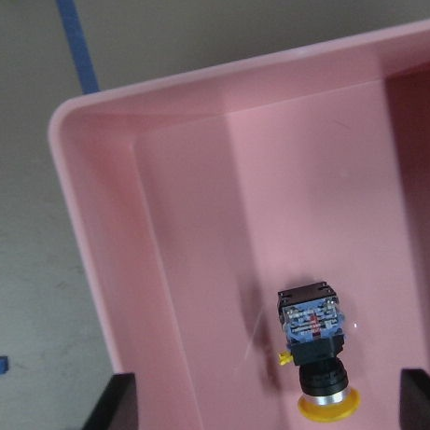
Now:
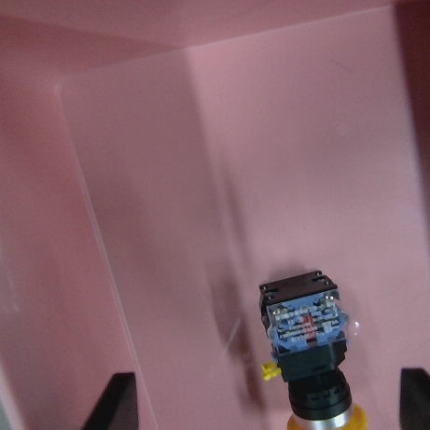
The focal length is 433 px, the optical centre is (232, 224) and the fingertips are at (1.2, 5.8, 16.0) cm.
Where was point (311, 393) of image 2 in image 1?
[315, 375]
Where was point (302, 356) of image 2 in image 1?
[309, 346]
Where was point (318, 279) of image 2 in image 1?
[323, 288]
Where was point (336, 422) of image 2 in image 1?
[335, 398]
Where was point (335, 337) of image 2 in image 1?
[334, 332]
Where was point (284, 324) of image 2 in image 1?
[295, 321]
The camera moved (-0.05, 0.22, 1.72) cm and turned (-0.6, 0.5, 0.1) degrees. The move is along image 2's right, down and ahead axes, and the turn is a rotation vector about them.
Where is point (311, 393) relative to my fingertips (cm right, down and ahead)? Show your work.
In image 1: (315, 375)
Lens distortion: too large to triangulate
Depth ≈ 17.5 cm
Right of the camera = (x - centre x) × depth / focal length = (311 - 232) × 17.5 / 433 = 3.2 cm
Down from the camera = (y - centre y) × depth / focal length = (393 - 224) × 17.5 / 433 = 6.8 cm
From the fingertips = (right, down, depth) - fingertips = (3.2, 6.8, 17.5) - (1.2, 5.8, 16.0) = (2.0, 1.0, 1.5) cm
Between the fingers? maybe
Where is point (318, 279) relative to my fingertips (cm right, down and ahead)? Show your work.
In image 1: (323, 288)
Lens distortion: small
Without the rotation = (323, 288) rotated by (0.6, -0.5, -0.1) degrees = (319, 283)
Disparity in y = 283 - 279 = 4 px, too small to triangulate
Depth ≈ 19.9 cm
Right of the camera = (x - centre x) × depth / focal length = (318 - 232) × 19.9 / 433 = 4.0 cm
Down from the camera = (y - centre y) × depth / focal length = (279 - 224) × 19.9 / 433 = 2.5 cm
From the fingertips = (right, down, depth) - fingertips = (4.0, 2.5, 19.9) - (1.2, 5.8, 16.0) = (2.8, -3.3, 3.9) cm
Between the fingers? no
